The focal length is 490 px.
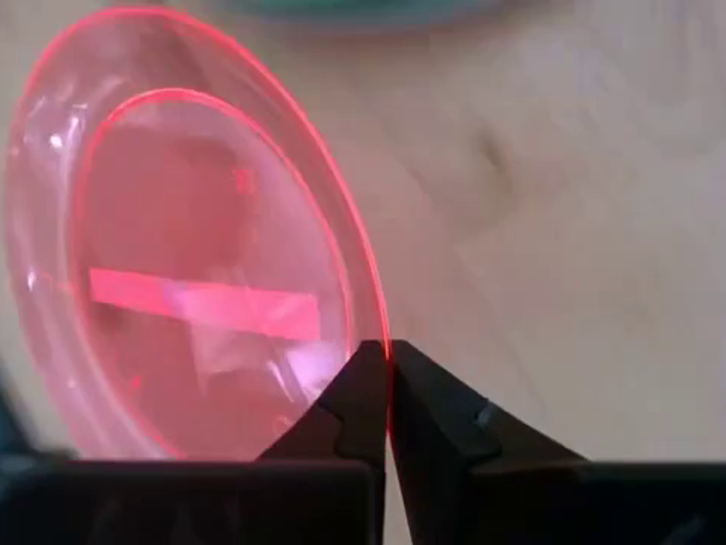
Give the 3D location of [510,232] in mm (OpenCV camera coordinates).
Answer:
(46, -13, 156)

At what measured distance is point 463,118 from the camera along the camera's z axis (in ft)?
0.510

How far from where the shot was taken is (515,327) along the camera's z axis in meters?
0.160

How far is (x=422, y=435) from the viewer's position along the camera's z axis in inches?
2.95

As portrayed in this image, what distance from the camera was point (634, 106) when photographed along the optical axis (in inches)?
5.56

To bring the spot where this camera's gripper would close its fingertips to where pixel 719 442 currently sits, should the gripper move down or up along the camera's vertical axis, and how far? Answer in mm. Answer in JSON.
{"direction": "down", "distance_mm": 30}

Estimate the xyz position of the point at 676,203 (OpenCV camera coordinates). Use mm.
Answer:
(88, -19, 142)

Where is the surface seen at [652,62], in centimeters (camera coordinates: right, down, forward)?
(7.9, -5.8, 13.8)

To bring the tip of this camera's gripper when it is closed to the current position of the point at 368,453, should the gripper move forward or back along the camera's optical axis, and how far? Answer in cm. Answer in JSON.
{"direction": "back", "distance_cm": 5.0}

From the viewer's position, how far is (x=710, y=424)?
147 millimetres

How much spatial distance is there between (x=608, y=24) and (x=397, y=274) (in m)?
0.095

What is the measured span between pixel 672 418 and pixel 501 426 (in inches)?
4.40

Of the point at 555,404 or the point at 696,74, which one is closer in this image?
the point at 696,74

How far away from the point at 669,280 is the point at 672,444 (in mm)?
50

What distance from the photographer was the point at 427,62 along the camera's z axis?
15.6 cm

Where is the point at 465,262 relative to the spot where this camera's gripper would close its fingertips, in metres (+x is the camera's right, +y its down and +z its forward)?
(0.029, -0.022, 0.053)

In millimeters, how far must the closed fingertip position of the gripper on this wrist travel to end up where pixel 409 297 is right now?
62

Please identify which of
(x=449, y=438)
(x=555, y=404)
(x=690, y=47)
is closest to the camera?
(x=449, y=438)

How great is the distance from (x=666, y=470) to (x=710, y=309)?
13.1cm

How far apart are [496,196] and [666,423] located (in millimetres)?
85

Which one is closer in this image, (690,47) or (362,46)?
(690,47)

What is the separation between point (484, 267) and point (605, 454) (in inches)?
2.75

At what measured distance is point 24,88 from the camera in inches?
7.76

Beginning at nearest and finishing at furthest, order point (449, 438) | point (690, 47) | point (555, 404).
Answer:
point (449, 438), point (690, 47), point (555, 404)

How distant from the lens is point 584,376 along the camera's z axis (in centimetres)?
15.6

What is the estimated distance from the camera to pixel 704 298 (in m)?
0.143
